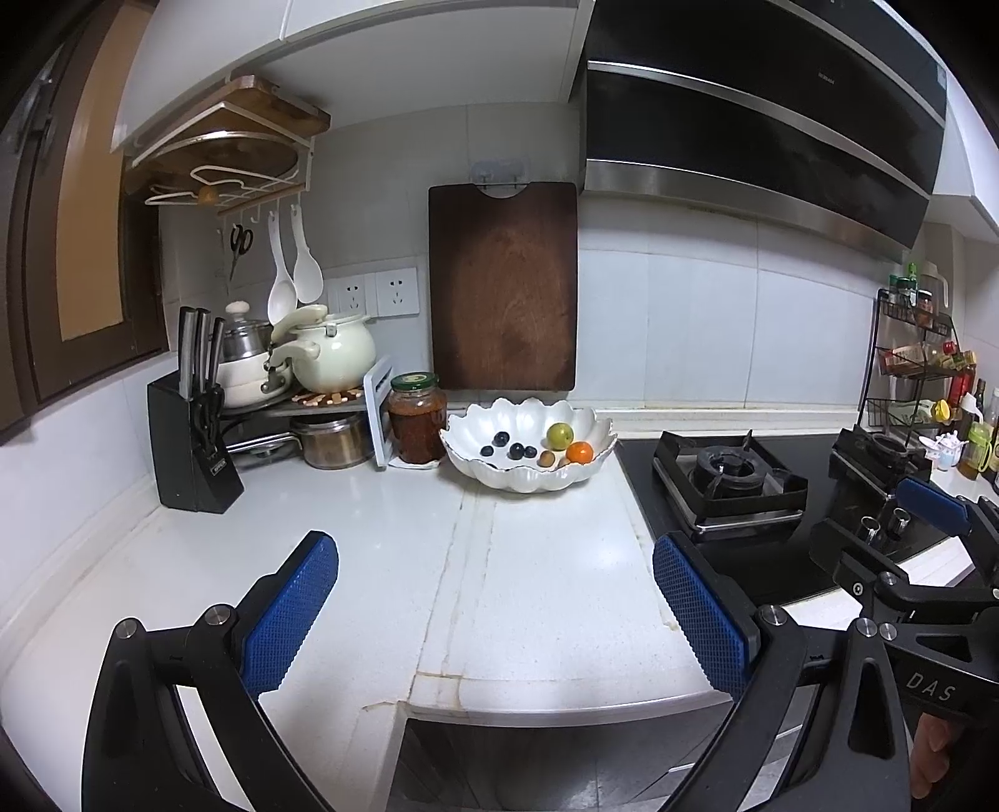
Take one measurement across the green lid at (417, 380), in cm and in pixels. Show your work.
Physical size ~ 8.0 cm
Edges: (391, 385), (437, 377)
Size in the image = sqrt((437 - 391)**2 + (385 - 377)**2) = 47 px
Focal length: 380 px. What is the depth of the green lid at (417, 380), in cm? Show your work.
Distance from the camera = focal length * physical size / size in the image = 380 * 8.0 / 47 = 64.7 cm
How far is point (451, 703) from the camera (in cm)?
25.8
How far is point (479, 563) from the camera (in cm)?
42.9
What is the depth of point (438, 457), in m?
0.67
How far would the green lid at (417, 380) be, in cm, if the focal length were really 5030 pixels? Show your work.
Distance from the camera = focal length * physical size / size in the image = 5030 * 8.0 / 47 = 856.2 cm
